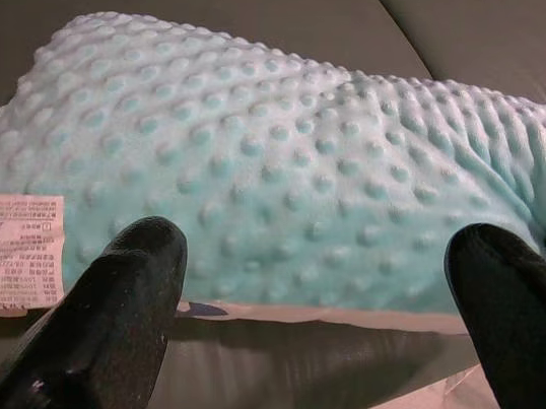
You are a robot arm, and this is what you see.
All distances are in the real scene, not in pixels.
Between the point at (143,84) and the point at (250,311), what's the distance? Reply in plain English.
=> A straight line from the point at (143,84) to the point at (250,311) would be 130 millimetres long.
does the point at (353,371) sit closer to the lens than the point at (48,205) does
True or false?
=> false
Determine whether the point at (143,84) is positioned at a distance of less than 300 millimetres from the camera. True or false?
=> true
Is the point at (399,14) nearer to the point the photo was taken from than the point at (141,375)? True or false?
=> false
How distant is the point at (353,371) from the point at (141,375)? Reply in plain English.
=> As the crow flies, the point at (141,375) to the point at (353,371) is 293 millimetres.
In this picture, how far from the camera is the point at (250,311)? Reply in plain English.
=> The point at (250,311) has a depth from the camera of 212 millimetres.
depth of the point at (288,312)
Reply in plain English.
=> Seen from the camera, the point at (288,312) lies at a depth of 212 millimetres.
